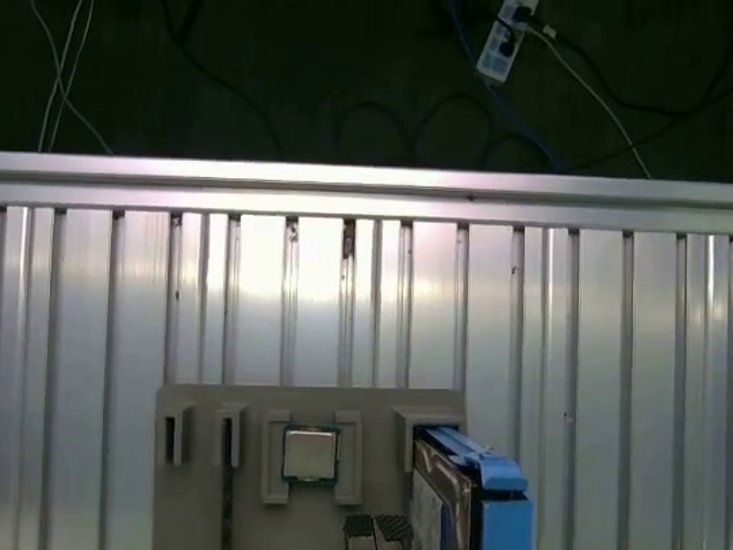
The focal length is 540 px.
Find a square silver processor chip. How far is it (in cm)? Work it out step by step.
Location: (309, 446)
Edges: (284, 454), (336, 454)
Size in the image = 336 - 284 = 52 px
Actual size ~ 3.3 cm
Depth = focal length * actual size / size in the image = 540 * 3.3 / 52 = 34.3 cm
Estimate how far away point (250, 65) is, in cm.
121.3
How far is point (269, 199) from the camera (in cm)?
37.3
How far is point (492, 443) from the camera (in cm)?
37.2
